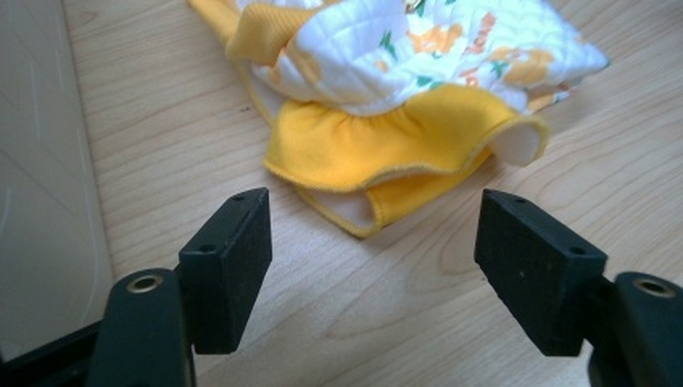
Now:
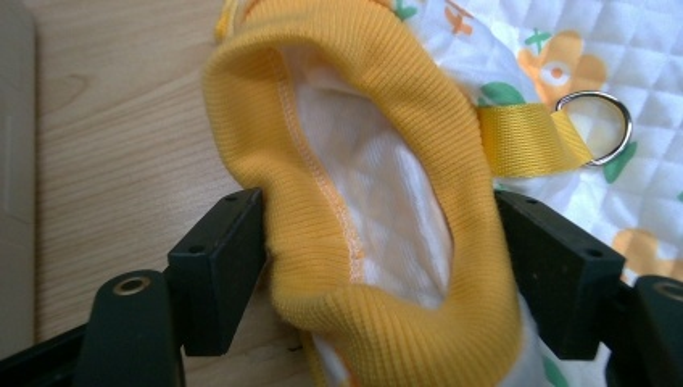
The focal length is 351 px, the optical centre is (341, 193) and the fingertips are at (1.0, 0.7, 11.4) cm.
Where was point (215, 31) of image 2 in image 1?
out of view
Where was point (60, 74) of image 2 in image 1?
[77, 11]
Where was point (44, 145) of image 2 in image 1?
[73, 44]
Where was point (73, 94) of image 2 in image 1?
[88, 19]
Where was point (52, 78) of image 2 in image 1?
[72, 14]
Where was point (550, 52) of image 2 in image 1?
out of view
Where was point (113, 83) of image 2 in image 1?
[114, 12]
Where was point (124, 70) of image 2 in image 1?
[120, 6]
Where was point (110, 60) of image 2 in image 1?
[109, 2]
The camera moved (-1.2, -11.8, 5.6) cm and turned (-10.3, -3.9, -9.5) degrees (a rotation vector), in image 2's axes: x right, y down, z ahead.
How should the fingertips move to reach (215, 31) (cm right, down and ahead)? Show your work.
Same point in image 1: out of view, so can't triangulate
Estimated depth ≈ 13.8 cm
Right of the camera = (x - centre x) × depth / focal length = (215 - 341) × 13.8 / 351 = -5.0 cm
Down from the camera = (y - centre y) × depth / focal length = (31 - 193) × 13.8 / 351 = -6.4 cm
Offset = (right, down, depth) - fingertips = (-5.0, -6.4, 13.8) - (1.0, 0.7, 11.4) = (-6.0, -7.1, 2.4) cm
Would the fingertips close on that exact spot? no
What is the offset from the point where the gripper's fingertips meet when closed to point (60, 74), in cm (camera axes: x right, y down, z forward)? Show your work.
Same point in image 1: (77, 11)
Lens distortion: small
With the camera's turn undone = (77, 11) rotated by (10.3, 3.9, 9.5) degrees = (123, -111)
Shift in y = -111 - 74 = -185 px
Pixels from centre = -111 - 193 = -304 px
Depth = (focal length × move down - pixels from centre × move ahead) / shift = (351 × (-11.8) - (-304) × 5.6) / (-185) = (-4141.8 - (-1702.4)) / (-185) = -2439.4 / (-185) = 13.2 cm
Right of the camera = (x - centre x) × depth / focal length = (60 - 341) × 13.2 / 351 = -10.6 cm
Down from the camera = (y - centre y) × depth / focal length = (74 - 193) × 13.2 / 351 = -4.5 cm
Offset = (right, down, depth) - fingertips = (-10.6, -4.5, 13.2) - (1.0, 0.7, 11.4) = (-11.6, -5.2, 1.8) cm
Would the fingertips close on that exact spot? no
